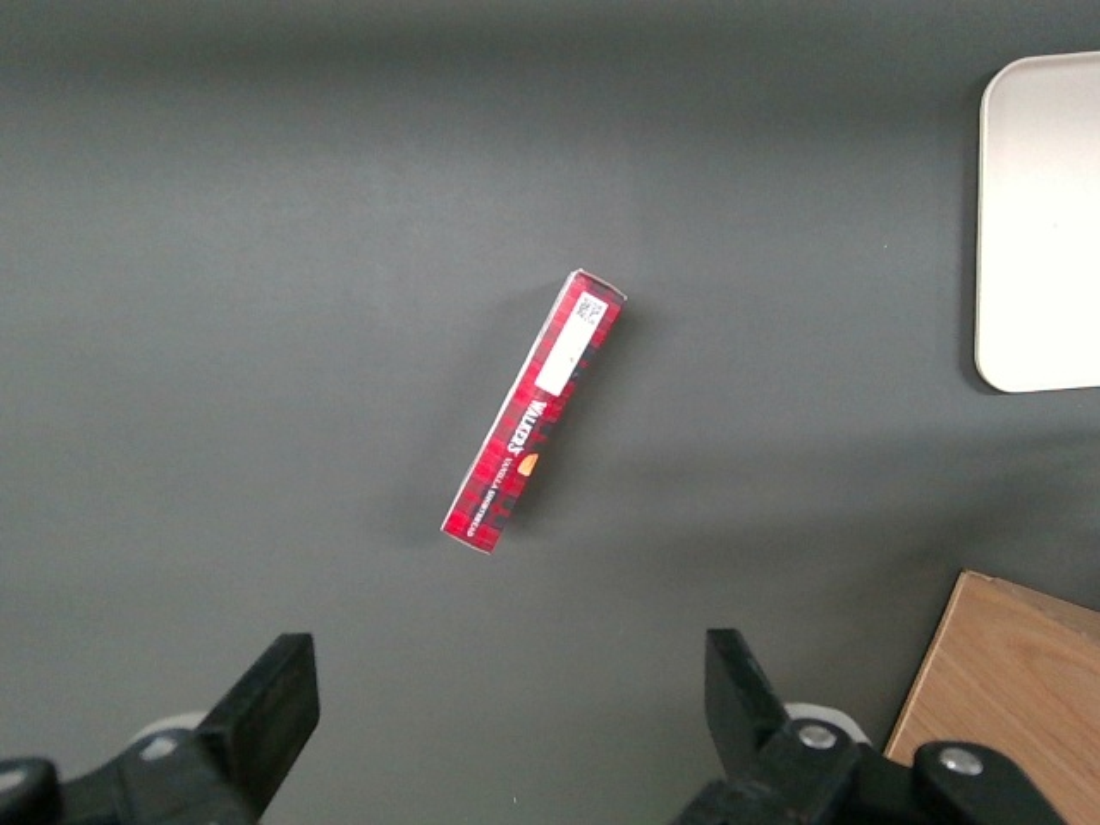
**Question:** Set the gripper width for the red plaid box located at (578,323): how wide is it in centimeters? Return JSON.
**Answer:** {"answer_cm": 3.8}

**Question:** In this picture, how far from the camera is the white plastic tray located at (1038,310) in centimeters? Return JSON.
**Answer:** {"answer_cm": 55.0}

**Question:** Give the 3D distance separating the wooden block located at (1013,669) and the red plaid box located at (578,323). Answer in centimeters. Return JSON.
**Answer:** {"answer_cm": 42.1}

